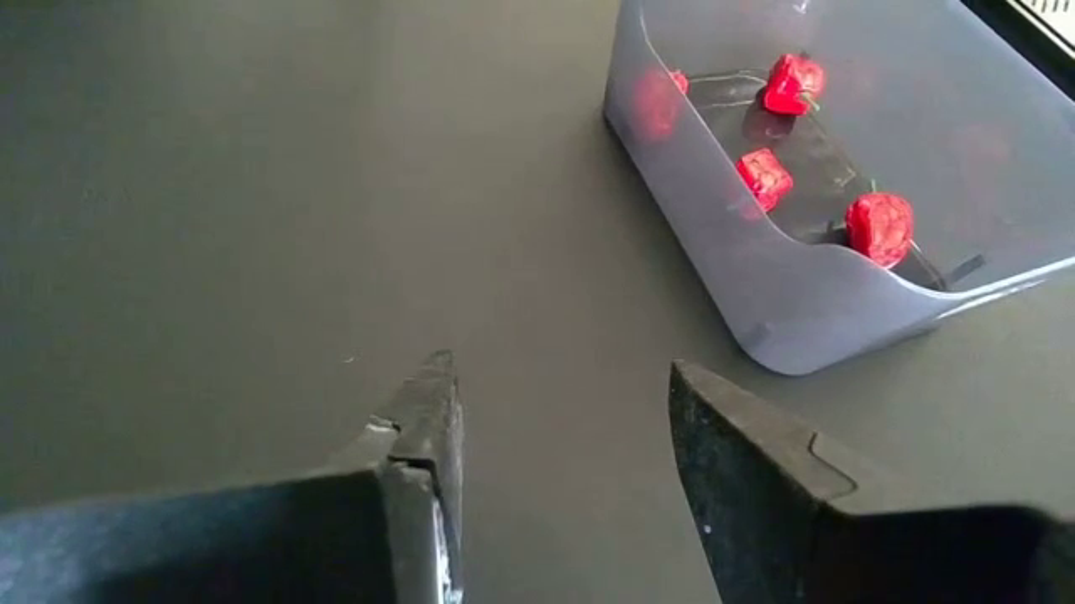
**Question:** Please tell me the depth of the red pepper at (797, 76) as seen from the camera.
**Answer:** 29.5 centimetres

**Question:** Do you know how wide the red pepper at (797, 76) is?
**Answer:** 2.8 centimetres

